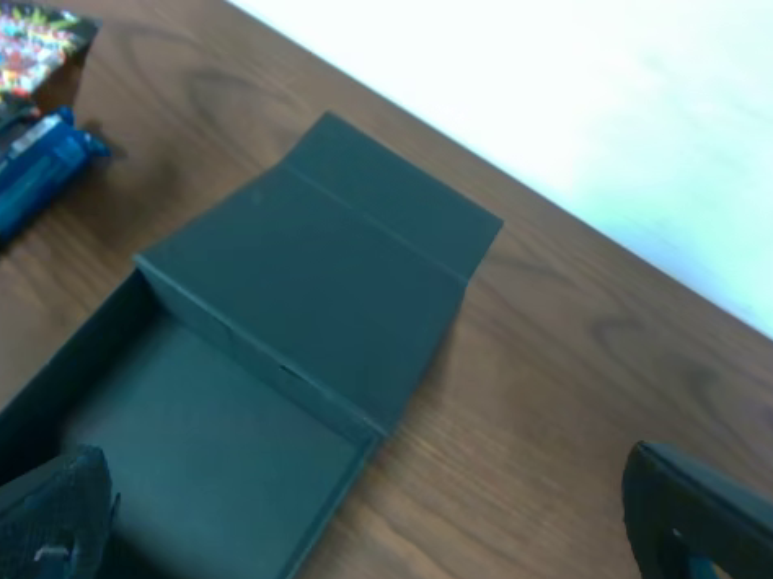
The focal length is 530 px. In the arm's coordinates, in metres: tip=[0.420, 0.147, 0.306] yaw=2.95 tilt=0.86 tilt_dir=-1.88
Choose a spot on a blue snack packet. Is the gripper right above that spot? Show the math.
Blue snack packet: pixel (10, 173)
Where the gripper would land: (299, 517)
Gap right in the image ~ -0.238 m
Gap up in the image ~ 0.242 m
Image right, in the arm's axes = (cos(yaw), sin(yaw)) = (cos(2.95), sin(2.95)) = (-0.982, 0.190)
Image up, in the arm's axes = (-sin(yaw), cos(yaw)) = (-0.190, -0.982)
Move = gap right * image right + gap up * image up = -0.238 * (-0.982, 0.190) + 0.242 * (-0.190, -0.982) = (0.188, -0.283) m
Goal = tip + move = (0.420, 0.147) + (0.188, -0.283) = (0.608, -0.136) m
Length of the move = sqrt(0.188**2 + (-0.283)**2) = 0.340 m
Lined up (within 0.02 m)? 0.340 >= 0.02, so no
